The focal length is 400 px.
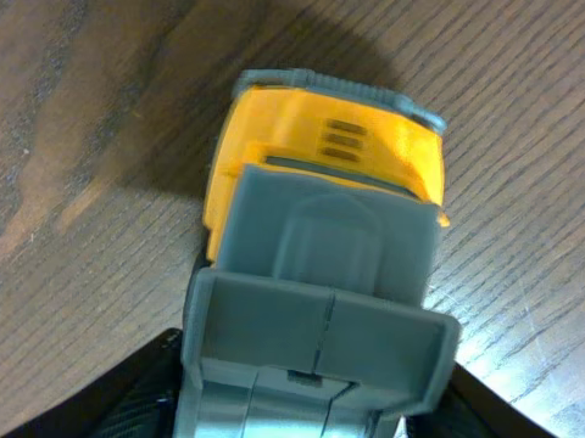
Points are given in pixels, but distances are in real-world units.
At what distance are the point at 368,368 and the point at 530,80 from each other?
113 mm

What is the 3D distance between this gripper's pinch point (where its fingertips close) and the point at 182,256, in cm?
6.7

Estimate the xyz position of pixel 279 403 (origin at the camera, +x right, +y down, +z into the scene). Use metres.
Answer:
(-0.002, 0.036, 0.077)

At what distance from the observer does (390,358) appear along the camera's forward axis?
0.225 feet

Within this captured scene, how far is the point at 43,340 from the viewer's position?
0.505 feet

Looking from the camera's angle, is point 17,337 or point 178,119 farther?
point 17,337

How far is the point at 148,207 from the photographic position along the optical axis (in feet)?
0.460

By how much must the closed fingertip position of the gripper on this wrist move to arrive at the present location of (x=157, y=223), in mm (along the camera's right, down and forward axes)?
(-48, -33, 47)

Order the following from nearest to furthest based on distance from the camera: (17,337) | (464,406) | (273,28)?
1. (464,406)
2. (273,28)
3. (17,337)

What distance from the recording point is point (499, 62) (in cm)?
12.7

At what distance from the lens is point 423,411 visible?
71 mm

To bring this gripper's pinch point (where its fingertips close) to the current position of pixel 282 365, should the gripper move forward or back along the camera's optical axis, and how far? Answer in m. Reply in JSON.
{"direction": "back", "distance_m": 0.026}

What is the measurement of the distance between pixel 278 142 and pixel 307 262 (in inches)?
1.14

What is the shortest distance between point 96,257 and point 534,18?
0.169 metres

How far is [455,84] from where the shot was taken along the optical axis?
12.9 cm

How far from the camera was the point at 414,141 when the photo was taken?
0.089 meters

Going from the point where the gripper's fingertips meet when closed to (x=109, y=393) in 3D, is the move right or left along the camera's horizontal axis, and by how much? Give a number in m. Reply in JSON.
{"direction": "left", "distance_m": 0.031}

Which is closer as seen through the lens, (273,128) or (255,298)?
(255,298)

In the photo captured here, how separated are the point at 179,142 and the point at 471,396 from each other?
4.40 inches

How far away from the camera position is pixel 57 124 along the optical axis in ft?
0.437

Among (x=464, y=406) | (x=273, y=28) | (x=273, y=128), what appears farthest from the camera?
(x=273, y=28)

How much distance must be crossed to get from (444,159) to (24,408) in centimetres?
19.2

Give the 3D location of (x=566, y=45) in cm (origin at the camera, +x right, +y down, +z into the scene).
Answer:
(8.8, -5.6, 12.5)

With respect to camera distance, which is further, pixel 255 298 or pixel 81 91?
pixel 81 91

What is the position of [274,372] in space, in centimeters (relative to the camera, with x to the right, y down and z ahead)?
(-0.3, 2.8, 7.1)

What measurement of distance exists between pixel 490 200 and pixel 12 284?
0.584 feet

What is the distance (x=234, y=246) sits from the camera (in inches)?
2.87
